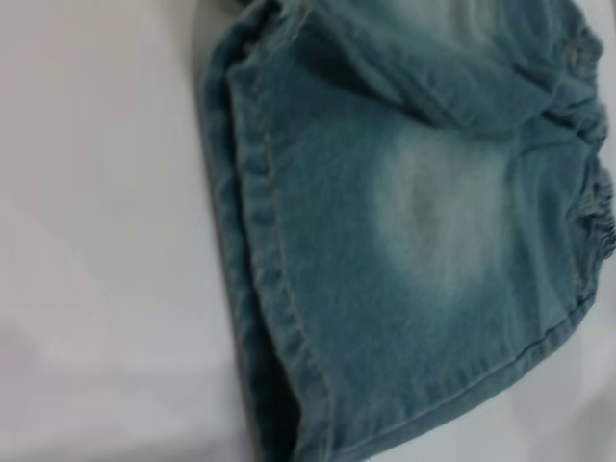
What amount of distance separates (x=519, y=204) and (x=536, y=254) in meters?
0.044

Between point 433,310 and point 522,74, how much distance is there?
0.191 metres

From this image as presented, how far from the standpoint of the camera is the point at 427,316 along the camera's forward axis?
300 millimetres

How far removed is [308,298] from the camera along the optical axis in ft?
0.744

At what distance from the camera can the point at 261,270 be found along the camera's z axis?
8.15 inches

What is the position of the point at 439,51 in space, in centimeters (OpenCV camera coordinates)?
(7.4, -9.8, 31.6)

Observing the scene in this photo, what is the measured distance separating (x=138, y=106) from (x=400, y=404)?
17.2cm

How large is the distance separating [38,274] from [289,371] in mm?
91

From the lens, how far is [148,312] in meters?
0.173

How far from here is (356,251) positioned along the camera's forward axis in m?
0.256

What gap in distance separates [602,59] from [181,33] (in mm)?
636

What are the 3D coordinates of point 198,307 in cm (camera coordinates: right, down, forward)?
(-3.3, 2.4, 18.8)

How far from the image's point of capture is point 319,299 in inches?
9.13

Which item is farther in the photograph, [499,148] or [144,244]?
[499,148]

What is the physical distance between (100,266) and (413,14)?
23.5 centimetres

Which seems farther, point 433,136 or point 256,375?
point 433,136

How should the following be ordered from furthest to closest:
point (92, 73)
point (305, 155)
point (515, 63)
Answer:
point (515, 63) > point (305, 155) > point (92, 73)

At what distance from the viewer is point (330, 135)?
0.249 m

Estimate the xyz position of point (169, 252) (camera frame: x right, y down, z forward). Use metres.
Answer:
(-0.041, 0.006, 0.181)

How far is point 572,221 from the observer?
505mm

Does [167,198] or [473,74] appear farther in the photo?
[473,74]

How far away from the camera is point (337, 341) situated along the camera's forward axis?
23.7cm

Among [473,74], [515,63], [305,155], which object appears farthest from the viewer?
[515,63]
